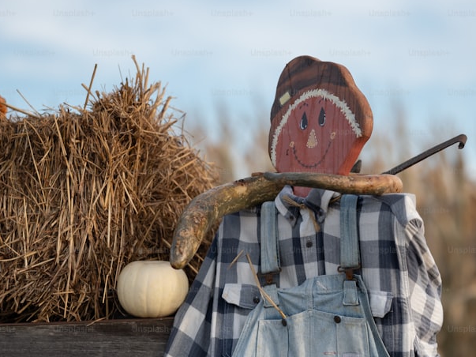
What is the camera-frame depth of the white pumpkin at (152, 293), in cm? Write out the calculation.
Opposite edges: (116, 288), (189, 288)
Real size parallel to the image plane ~ 22.2 cm
Size in the image = 189 - 116 = 73 px
Focal length ~ 720 px
Distance = focal length * real size / size in the image = 720 * 22.2 / 73 = 219.0 cm
